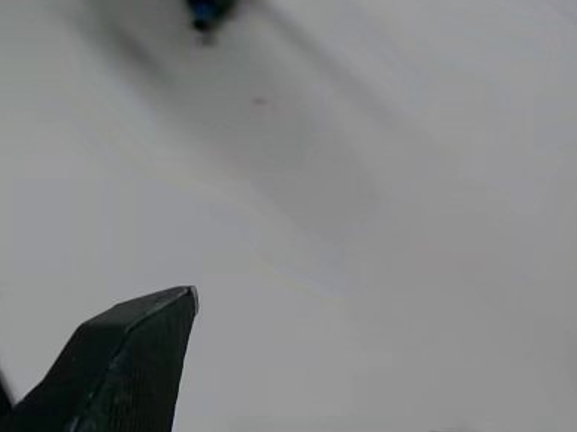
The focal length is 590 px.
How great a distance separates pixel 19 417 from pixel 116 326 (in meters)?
0.02

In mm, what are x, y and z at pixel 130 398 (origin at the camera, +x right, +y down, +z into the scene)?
(-20, 23, 73)

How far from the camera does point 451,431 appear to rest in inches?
8.37

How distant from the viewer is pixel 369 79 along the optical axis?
0.34m

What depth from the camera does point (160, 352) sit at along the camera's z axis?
3.35 inches

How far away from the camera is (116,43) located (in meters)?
0.33

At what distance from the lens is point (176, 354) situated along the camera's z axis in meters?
0.09

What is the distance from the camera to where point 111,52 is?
32.9 centimetres

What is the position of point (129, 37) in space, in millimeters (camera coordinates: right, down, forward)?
(-88, -99, 337)

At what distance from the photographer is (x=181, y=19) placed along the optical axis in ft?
1.15

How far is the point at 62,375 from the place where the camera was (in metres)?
0.07

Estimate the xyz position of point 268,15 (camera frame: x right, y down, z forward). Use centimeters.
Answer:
(-1.1, -12.1, 36.0)

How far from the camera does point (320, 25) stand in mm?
361
